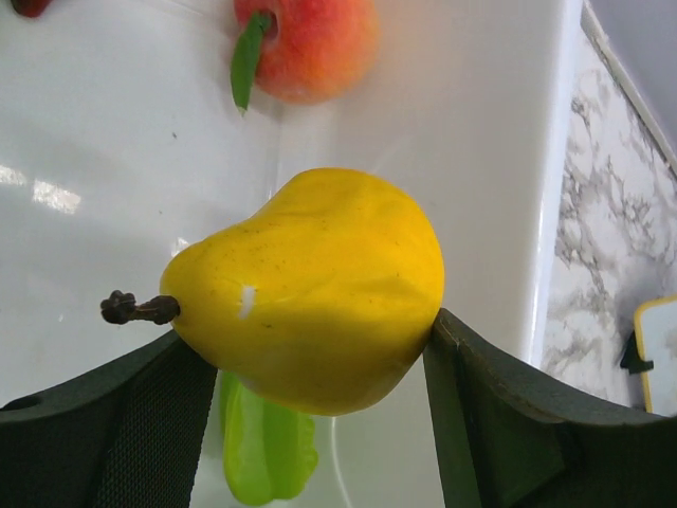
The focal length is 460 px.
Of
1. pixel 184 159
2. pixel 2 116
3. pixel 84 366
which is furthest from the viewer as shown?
pixel 184 159

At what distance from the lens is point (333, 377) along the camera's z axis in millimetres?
116

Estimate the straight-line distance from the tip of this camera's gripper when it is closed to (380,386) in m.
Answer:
0.033

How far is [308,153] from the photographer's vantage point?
0.917 feet

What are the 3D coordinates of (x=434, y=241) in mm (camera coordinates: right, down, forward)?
(26, -3, 127)

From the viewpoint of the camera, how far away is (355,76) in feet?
0.740

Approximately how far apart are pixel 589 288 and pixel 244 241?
536 mm

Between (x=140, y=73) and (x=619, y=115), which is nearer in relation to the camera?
(x=140, y=73)

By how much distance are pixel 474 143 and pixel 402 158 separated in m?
0.045

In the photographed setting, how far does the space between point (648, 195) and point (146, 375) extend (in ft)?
2.325

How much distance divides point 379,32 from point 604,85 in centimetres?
39.9

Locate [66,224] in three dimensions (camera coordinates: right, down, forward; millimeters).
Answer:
(-124, -13, 209)

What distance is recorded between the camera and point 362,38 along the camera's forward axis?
0.721 ft

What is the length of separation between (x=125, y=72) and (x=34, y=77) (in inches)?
1.49

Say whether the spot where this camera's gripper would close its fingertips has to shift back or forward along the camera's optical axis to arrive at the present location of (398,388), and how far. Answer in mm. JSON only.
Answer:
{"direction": "forward", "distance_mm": 89}

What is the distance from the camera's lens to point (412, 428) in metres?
0.230

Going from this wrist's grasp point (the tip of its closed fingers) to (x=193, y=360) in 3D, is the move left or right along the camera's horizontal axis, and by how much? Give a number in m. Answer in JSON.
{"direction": "left", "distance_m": 0.031}

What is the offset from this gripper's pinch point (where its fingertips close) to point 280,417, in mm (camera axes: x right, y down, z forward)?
(-24, 62, 80)

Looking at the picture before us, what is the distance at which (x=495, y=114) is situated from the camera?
0.659 feet

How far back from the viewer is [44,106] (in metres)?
0.201

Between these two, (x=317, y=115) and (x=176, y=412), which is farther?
(x=317, y=115)

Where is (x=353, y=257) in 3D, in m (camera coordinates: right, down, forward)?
(0.004, 0.001, 0.109)

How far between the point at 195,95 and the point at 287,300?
0.590ft

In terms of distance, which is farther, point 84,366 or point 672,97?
point 672,97

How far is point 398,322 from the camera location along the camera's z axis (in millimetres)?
115

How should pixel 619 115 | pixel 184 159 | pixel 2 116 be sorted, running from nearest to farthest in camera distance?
pixel 2 116, pixel 184 159, pixel 619 115

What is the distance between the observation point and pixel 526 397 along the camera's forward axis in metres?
0.075
